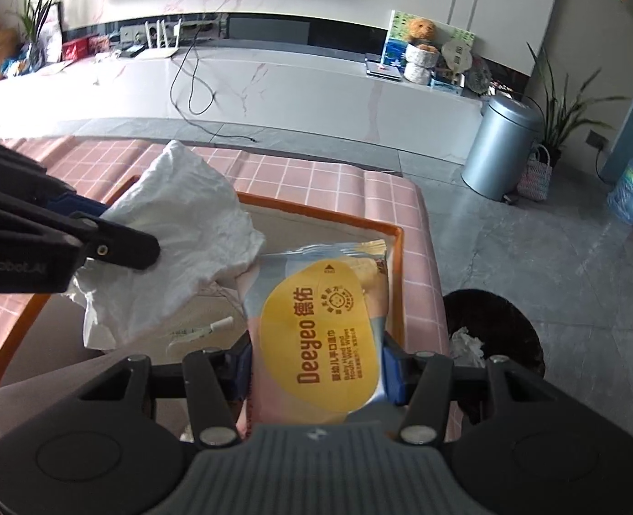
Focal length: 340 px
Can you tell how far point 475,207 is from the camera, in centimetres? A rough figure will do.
approx. 122 cm
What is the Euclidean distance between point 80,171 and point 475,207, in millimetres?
approx. 1269 mm
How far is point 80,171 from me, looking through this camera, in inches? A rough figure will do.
approx. 17 in
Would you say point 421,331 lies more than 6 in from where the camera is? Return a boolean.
true
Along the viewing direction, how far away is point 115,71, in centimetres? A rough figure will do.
approx. 125 cm
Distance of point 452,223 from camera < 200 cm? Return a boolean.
true
